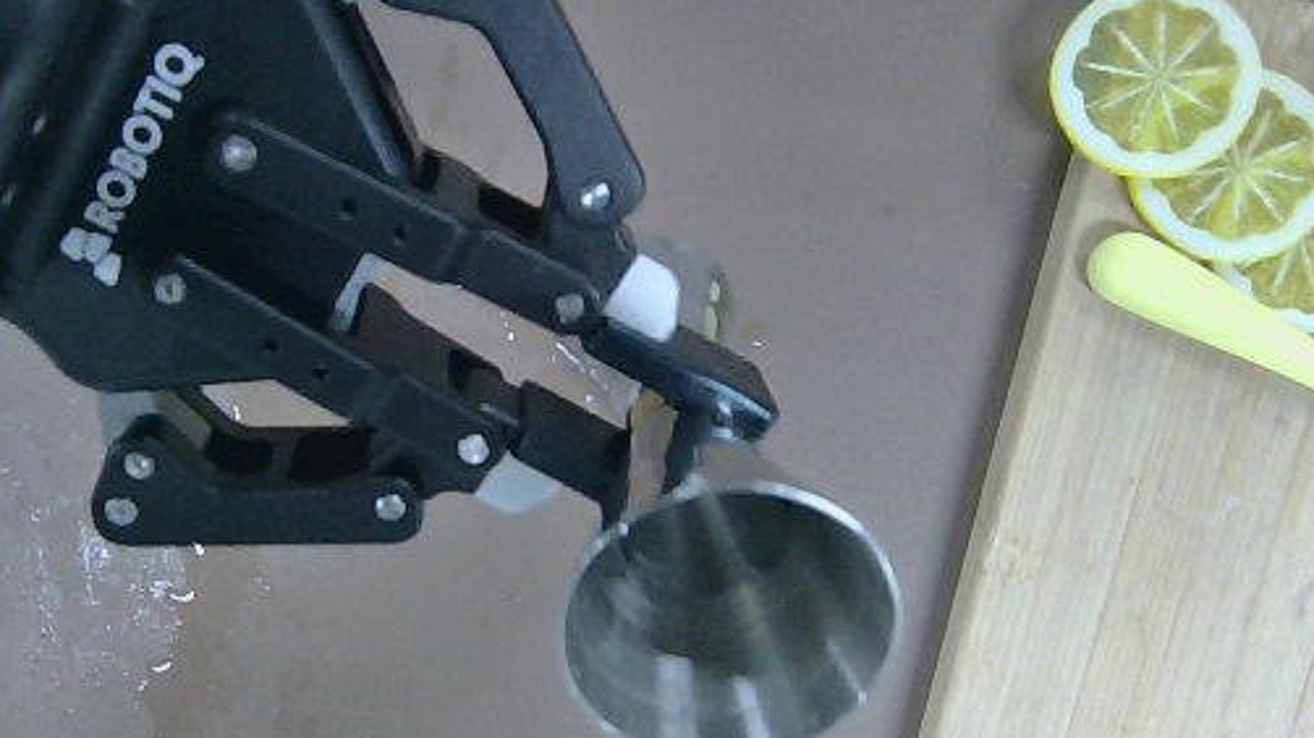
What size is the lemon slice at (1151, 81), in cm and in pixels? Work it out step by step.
True size ≈ 5.9 cm
Endpoints: (1081, 152), (1229, 4)
Size in pixels = √((1229 − 1081)² + (152 − 4)²) = 209 px
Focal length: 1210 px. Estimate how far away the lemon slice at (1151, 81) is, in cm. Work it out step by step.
Distance from the camera = focal length × true size ÷ size in pixels = 1210 × 5.9 ÷ 209 = 34.2 cm
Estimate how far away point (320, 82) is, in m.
0.180
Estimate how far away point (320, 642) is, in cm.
44.0
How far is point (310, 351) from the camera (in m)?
0.194
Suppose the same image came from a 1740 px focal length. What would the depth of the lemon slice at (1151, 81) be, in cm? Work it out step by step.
Distance from the camera = focal length × true size ÷ size in pixels = 1740 × 5.9 ÷ 209 = 49.1 cm
